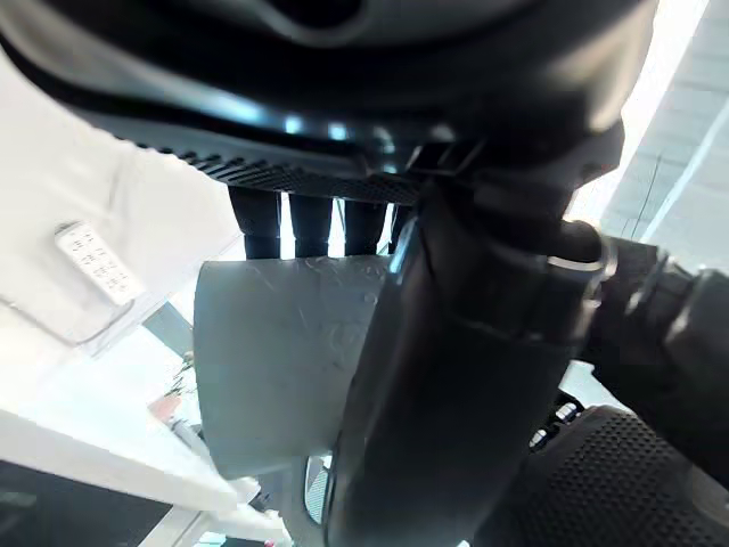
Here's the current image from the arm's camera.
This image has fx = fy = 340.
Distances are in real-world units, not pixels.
Say how far point 584,160 is from point 382,206. Reply in plain English. Answer: It comes to 7.8cm.
is the camera less than 9.3cm away from point 584,160 Answer: yes
How far apart, point to point, are point 691,303 and point 703,291? Reply in plain English. Answer: roughly 0.3cm
For point 324,207 and point 691,303, whose distance to the camera is larger? Reply in plain English. Answer: point 324,207
